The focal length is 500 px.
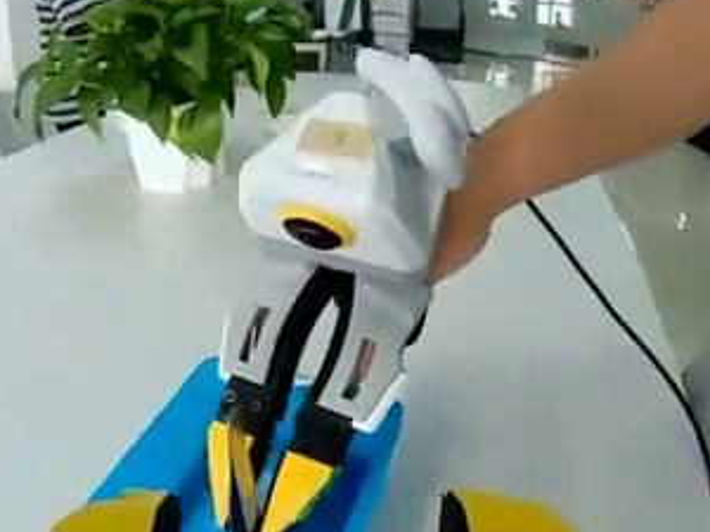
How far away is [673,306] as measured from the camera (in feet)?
5.935

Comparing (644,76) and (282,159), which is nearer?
(282,159)

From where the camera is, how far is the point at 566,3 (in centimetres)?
494.5

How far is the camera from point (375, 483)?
23.3cm

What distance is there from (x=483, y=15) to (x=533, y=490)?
6.178 metres

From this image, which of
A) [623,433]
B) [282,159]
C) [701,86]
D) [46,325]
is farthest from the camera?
[46,325]

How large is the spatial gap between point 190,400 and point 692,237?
2.965 meters

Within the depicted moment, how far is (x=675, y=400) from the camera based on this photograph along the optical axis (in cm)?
32.1

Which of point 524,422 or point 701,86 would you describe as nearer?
point 701,86

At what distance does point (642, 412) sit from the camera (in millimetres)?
314

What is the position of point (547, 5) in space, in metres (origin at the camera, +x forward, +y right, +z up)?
(5.047, 2.352, 3.058)

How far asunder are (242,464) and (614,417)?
10.32 inches

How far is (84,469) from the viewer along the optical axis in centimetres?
25.9

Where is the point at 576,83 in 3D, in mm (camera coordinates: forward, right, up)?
(244, 124, 99)

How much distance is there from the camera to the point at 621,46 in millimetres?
233

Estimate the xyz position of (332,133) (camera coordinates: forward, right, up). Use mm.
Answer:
(165, -7, 45)

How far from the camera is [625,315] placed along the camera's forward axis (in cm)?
42.1

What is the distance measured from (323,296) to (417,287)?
4.7cm

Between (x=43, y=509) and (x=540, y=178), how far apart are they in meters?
0.342

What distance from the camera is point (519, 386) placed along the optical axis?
13.52 inches

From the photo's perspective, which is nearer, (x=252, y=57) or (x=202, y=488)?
(x=202, y=488)

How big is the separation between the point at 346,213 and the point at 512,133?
5.33 inches

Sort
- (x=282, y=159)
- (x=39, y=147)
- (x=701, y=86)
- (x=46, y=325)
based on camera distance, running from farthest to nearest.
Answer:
(x=39, y=147) → (x=46, y=325) → (x=701, y=86) → (x=282, y=159)
